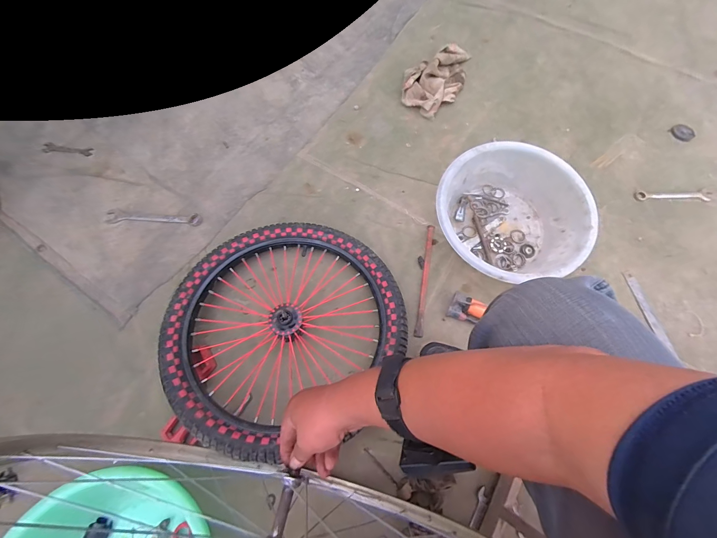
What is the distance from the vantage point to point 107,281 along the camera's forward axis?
0.714 m

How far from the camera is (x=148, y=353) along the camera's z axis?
2.245 ft

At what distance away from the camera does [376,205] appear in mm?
820

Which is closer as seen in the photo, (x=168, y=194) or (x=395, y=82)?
(x=168, y=194)

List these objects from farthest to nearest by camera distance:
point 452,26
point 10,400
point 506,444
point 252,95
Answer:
point 452,26 → point 252,95 → point 10,400 → point 506,444

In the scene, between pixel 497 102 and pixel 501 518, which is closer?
pixel 501 518

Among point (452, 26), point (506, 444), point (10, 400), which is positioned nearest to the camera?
point (506, 444)

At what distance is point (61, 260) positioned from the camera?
0.722 m

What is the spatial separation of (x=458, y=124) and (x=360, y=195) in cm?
36.2

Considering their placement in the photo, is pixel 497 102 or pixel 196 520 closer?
pixel 196 520

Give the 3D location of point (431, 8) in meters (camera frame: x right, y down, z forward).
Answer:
(0.239, -0.852, 1.028)

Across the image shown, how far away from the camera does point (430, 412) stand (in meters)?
0.245

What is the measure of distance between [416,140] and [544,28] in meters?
0.614

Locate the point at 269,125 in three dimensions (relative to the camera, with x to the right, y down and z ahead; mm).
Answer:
(-251, -402, 883)

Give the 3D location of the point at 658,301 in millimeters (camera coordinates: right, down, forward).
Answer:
(684, 75, 717)

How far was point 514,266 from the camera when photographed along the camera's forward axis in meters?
0.754

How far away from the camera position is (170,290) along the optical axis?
2.416ft

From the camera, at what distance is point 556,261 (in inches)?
27.68

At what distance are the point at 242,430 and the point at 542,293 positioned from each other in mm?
526

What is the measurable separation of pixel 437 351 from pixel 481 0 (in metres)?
1.140

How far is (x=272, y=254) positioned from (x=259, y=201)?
180 mm

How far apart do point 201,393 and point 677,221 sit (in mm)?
1137

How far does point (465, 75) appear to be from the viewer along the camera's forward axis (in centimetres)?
94.1
